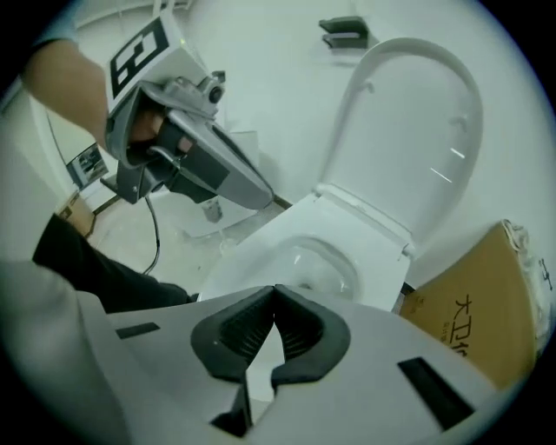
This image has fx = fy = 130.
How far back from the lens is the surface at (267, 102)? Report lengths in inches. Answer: Roughly 25.9 in.
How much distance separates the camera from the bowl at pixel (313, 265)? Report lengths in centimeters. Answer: Roughly 45.3 cm.
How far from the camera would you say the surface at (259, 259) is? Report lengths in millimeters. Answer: Roughly 317 mm.
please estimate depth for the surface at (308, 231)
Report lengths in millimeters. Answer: Roughly 362 mm.
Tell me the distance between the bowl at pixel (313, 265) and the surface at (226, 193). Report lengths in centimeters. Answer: Roughly 44.3 cm.
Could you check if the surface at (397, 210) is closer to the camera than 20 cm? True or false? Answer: False.
